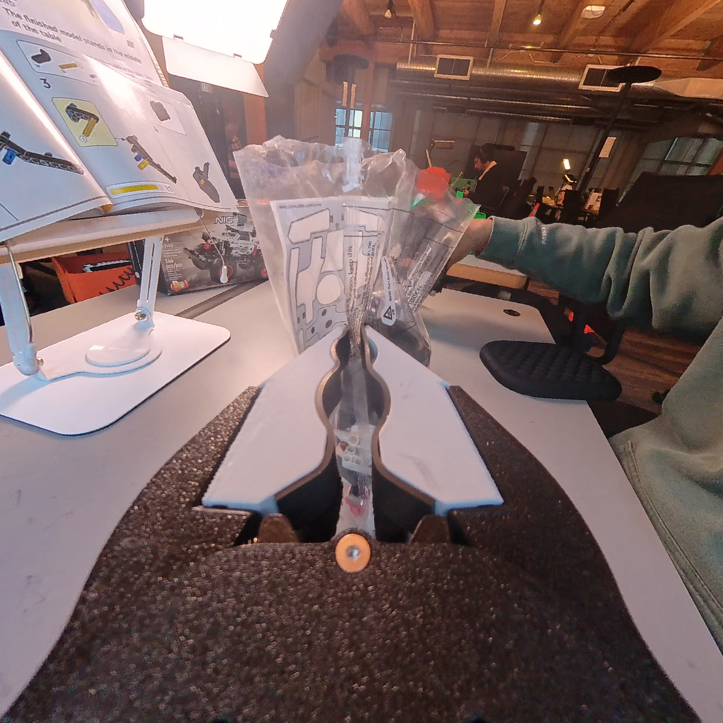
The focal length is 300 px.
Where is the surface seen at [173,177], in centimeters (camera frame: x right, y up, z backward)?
(-19.7, 19.2, -31.7)

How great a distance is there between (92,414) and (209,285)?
1.135 feet

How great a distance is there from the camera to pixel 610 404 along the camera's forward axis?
1.706 ft

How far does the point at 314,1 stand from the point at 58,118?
0.52 m

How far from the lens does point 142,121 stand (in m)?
0.30

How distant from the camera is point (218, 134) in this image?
1.932ft

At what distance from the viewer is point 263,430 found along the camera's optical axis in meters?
0.08

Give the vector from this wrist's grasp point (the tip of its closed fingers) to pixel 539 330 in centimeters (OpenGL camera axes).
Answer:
(34.5, 4.6, -43.7)

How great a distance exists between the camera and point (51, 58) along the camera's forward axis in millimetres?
239

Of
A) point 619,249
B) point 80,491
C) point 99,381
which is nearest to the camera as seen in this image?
point 80,491

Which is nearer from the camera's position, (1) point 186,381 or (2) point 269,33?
(1) point 186,381

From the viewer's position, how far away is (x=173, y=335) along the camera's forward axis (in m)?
0.42

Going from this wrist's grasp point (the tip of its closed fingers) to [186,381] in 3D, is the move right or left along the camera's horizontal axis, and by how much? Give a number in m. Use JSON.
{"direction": "left", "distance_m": 0.201}

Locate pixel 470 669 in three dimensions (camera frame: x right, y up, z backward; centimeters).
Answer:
(1.4, -4.1, -4.0)

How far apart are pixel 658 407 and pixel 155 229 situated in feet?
7.68

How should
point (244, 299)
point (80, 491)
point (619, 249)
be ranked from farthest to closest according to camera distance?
point (244, 299), point (619, 249), point (80, 491)

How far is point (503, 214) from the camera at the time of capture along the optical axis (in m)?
3.11

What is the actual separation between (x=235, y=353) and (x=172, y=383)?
0.09 meters

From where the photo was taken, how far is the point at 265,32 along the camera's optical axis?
0.55m

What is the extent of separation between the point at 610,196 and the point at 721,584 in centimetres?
518.8

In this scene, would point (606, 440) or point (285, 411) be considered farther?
point (606, 440)

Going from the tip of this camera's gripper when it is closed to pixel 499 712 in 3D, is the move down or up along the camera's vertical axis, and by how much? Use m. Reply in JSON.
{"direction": "down", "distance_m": 0.057}

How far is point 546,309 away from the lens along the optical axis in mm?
1330

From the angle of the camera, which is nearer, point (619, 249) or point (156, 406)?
point (156, 406)

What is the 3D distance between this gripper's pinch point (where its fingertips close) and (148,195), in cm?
27.4

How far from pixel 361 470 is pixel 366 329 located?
79mm

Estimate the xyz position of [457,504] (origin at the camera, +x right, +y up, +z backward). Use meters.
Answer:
(0.020, -0.030, -0.064)
